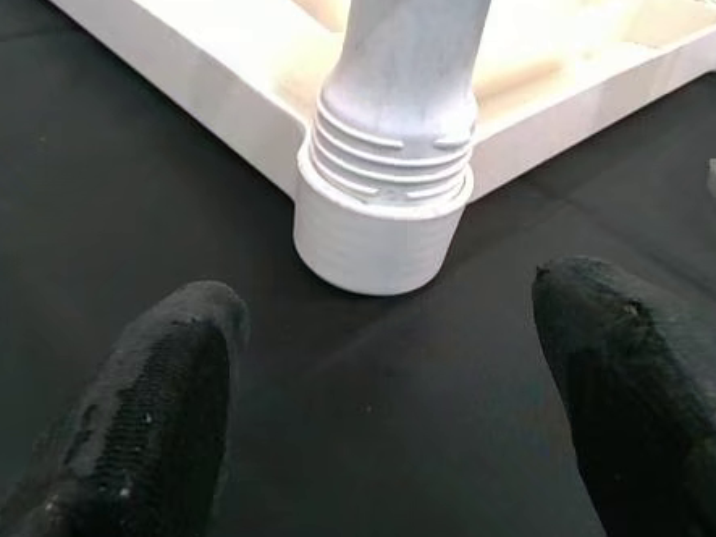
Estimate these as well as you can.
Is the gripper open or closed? It is open.
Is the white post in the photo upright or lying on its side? Upright.
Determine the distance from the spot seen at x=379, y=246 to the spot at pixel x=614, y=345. 12.0 cm
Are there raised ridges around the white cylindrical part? Yes, raised ridges run around the white cylindrical part.
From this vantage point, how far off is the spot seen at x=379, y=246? 19.0 cm
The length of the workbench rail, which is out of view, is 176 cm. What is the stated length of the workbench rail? 176 cm.
